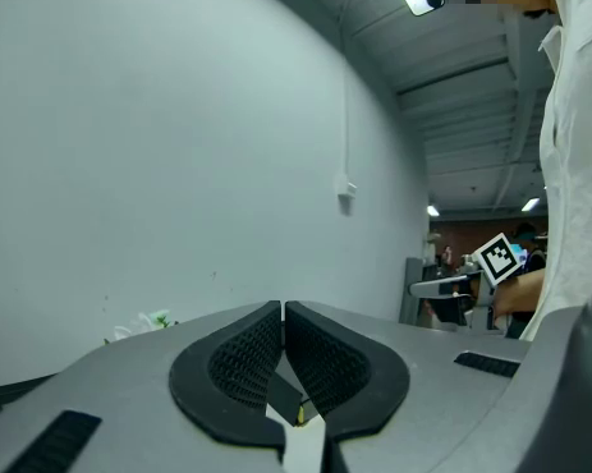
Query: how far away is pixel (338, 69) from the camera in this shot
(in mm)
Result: Around 798 millimeters.
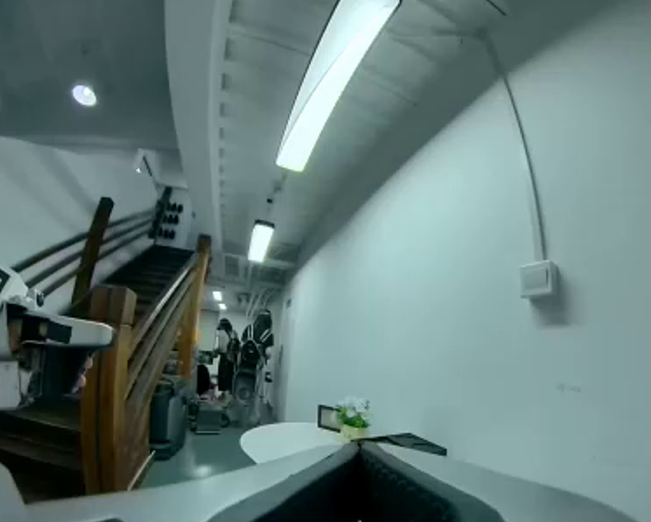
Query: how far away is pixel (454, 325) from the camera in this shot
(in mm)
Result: Around 806 millimeters.
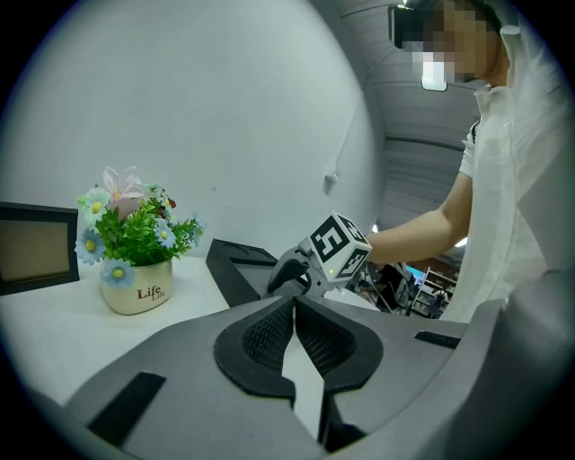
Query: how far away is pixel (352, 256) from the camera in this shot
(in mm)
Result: Around 169 millimeters.
